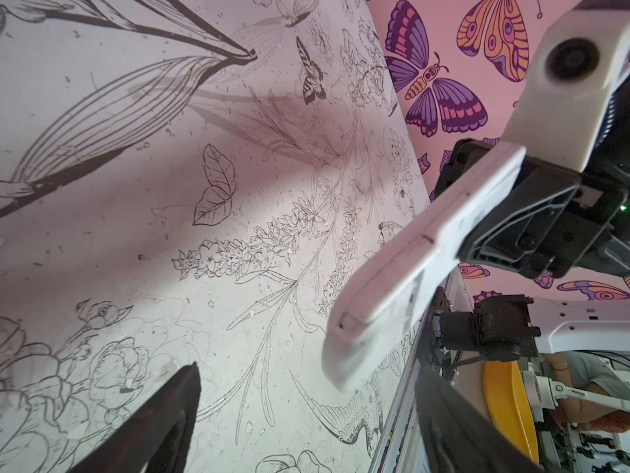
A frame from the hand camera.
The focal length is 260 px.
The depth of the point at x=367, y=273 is 10.4 centimetres.
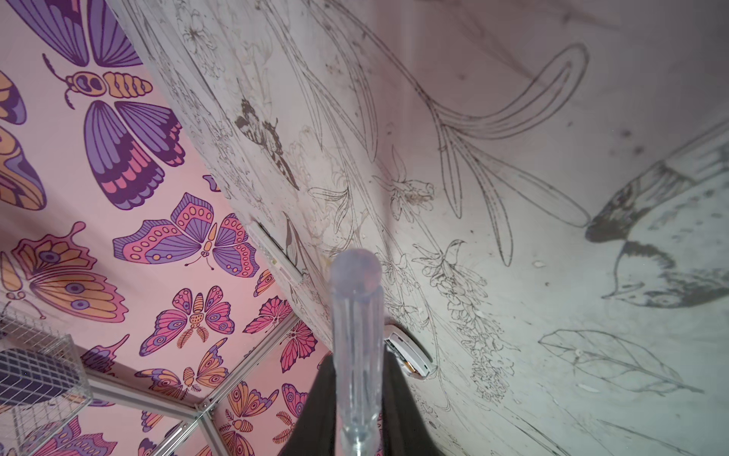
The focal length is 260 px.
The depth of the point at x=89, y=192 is 41.1 centimetres.
